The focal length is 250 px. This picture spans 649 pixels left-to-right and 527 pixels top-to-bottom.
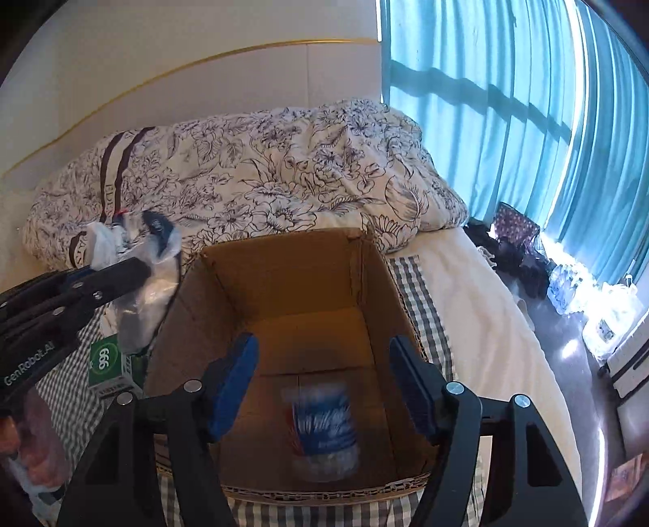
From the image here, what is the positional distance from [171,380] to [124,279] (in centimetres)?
13.8

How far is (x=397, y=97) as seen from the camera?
991 mm

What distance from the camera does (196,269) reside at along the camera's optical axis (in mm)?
280

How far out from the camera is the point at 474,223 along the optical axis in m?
1.512

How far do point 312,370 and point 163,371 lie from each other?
0.195 meters

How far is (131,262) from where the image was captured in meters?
0.114

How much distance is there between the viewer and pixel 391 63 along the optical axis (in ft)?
2.832

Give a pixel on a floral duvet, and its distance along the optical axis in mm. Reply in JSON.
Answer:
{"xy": [283, 161], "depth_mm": 553}

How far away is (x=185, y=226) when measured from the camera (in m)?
0.483

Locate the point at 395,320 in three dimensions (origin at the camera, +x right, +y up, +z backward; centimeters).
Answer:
(6.7, -4.5, -22.6)

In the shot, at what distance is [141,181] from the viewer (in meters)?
0.614

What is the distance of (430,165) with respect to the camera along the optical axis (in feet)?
1.873

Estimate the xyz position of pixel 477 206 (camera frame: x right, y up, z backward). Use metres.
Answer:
(1.014, 0.440, -1.399)

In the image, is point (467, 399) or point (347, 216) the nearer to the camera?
point (467, 399)

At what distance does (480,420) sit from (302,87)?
122.3 centimetres

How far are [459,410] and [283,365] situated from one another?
0.296 meters

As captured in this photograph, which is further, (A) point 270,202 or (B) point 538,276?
(B) point 538,276

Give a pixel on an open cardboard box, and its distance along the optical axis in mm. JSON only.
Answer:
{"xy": [280, 259], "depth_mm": 318}

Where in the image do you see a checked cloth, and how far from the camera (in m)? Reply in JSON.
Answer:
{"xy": [422, 295], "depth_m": 0.407}

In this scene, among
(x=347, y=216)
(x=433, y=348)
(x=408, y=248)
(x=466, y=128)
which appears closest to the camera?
(x=433, y=348)
